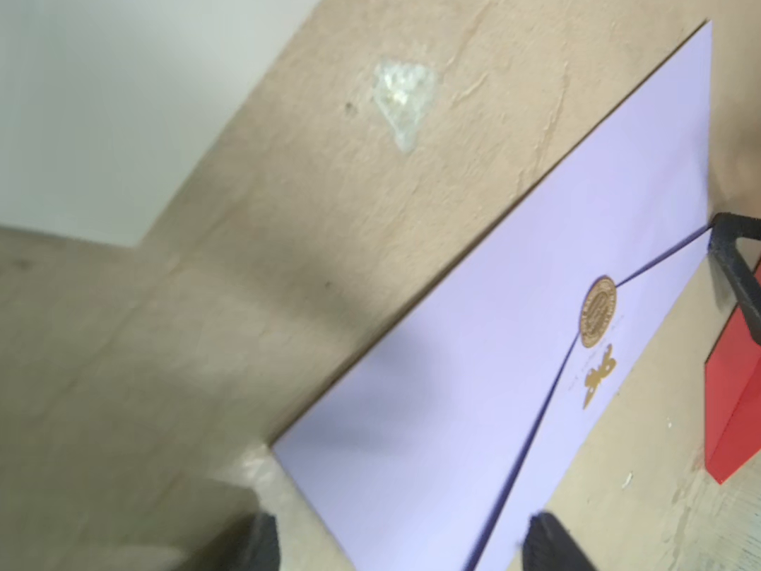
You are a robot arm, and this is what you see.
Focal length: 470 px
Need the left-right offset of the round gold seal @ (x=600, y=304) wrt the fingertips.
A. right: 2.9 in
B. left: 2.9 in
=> A
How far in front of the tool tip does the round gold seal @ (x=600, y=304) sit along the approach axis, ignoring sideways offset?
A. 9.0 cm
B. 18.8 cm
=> A
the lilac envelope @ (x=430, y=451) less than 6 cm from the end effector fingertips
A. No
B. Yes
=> B
